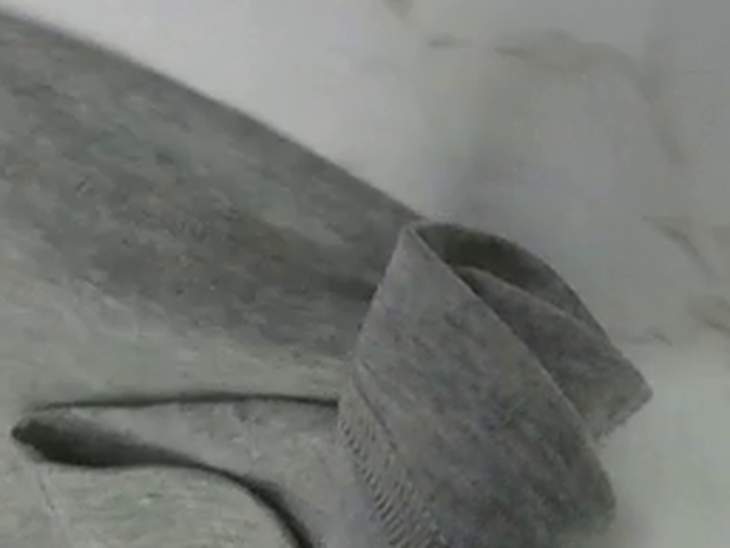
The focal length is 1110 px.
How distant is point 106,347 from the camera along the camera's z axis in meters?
0.214

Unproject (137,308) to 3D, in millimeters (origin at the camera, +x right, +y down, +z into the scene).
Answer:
(-40, 7, 205)

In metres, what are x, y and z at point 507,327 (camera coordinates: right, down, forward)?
(0.018, 0.007, 0.142)

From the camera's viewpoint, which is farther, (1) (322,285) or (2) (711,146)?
(1) (322,285)

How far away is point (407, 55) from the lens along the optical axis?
159 millimetres

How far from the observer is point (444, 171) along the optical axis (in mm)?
164

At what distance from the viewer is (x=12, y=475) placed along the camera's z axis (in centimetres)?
24.6

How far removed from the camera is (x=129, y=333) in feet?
0.686

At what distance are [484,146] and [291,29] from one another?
34mm

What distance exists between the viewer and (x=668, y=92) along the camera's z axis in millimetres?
141

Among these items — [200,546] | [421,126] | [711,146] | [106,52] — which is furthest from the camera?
[200,546]

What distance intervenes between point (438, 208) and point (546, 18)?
0.112 ft

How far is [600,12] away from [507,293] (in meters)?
0.038

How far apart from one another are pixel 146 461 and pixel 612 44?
126 millimetres

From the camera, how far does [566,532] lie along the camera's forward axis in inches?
4.92

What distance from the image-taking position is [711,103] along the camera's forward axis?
13.9 cm

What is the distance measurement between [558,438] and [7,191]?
12.5 cm

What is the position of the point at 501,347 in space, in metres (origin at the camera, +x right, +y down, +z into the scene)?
(0.016, 0.009, 0.131)

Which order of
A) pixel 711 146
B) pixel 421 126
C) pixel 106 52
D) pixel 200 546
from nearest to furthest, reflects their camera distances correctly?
pixel 711 146 < pixel 421 126 < pixel 106 52 < pixel 200 546

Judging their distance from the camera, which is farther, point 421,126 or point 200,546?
point 200,546

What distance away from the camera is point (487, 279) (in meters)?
0.147

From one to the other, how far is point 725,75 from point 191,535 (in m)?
0.138

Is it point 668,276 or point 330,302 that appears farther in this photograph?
point 330,302
